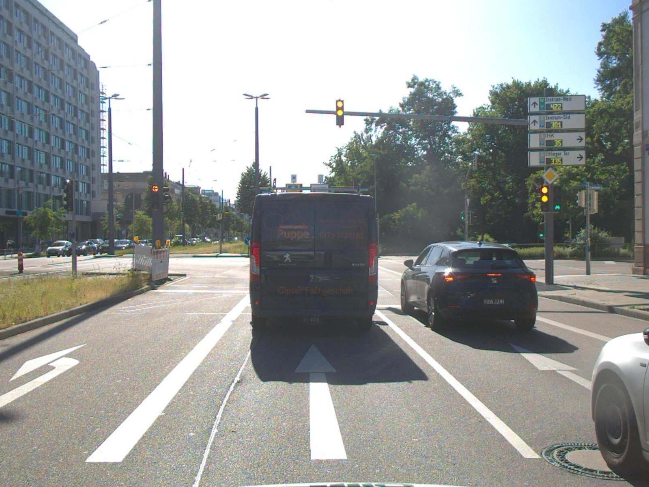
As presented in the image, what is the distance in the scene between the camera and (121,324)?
1141cm

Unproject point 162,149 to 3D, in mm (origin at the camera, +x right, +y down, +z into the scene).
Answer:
(-5693, -3165, 23069)

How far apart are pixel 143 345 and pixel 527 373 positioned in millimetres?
5187

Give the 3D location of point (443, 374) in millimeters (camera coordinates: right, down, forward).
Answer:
(1336, 1405, 7386)

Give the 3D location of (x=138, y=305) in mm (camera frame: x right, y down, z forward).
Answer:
(-4158, 1324, 14630)

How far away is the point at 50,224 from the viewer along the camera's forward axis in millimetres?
72998

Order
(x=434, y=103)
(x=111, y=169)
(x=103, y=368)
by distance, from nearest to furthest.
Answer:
(x=103, y=368)
(x=111, y=169)
(x=434, y=103)

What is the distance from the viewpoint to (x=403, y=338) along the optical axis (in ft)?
32.6

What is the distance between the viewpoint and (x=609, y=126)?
44823 mm

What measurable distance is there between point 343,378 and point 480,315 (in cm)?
397

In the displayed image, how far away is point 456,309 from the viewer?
10392 millimetres

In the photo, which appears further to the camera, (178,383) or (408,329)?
(408,329)

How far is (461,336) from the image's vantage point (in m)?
10.2

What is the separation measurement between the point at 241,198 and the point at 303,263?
49.6 metres

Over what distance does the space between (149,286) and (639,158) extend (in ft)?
57.6

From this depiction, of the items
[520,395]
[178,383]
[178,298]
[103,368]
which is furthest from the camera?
[178,298]

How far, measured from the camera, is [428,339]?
985cm

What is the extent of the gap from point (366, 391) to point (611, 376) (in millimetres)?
2714

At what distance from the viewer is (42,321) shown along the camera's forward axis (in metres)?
11.0

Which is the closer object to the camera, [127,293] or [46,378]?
[46,378]

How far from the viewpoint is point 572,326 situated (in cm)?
1139

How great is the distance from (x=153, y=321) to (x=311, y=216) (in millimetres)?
3774

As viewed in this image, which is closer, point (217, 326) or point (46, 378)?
point (46, 378)
